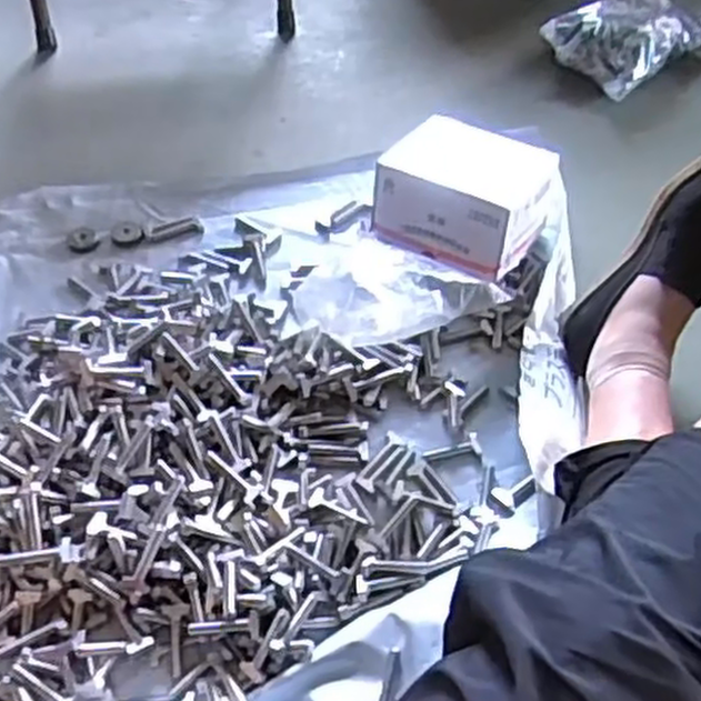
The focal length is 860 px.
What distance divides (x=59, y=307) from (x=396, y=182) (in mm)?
355

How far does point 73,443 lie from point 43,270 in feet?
0.832

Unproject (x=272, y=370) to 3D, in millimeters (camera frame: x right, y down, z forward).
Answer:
(-70, 18, 788)

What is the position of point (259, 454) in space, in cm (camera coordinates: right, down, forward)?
(-7.8, 9.0, 74.7)

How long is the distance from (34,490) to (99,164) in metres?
0.465

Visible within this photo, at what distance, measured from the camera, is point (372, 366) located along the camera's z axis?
795 millimetres

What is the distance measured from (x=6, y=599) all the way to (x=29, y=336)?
0.262 meters

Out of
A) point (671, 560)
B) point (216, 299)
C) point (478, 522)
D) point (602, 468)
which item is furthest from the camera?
point (216, 299)

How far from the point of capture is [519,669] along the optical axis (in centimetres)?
37.1

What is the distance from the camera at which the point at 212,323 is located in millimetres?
808

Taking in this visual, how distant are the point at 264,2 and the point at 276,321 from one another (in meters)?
0.564

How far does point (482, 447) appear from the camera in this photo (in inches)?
31.20

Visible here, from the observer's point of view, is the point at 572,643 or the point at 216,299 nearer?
the point at 572,643

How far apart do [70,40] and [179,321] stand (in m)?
0.547

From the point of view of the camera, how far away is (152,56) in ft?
3.741

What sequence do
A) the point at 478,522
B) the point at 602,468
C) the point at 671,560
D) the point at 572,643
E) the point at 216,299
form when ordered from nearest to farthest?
the point at 572,643
the point at 671,560
the point at 602,468
the point at 478,522
the point at 216,299

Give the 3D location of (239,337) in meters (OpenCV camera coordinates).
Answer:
(-0.102, -0.012, 0.803)

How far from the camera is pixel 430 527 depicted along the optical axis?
723mm

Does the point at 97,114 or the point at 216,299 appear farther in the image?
the point at 97,114

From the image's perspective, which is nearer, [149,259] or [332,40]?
[149,259]

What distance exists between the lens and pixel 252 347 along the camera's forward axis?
801 millimetres

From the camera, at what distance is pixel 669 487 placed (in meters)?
0.547

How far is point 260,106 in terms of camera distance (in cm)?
108.7
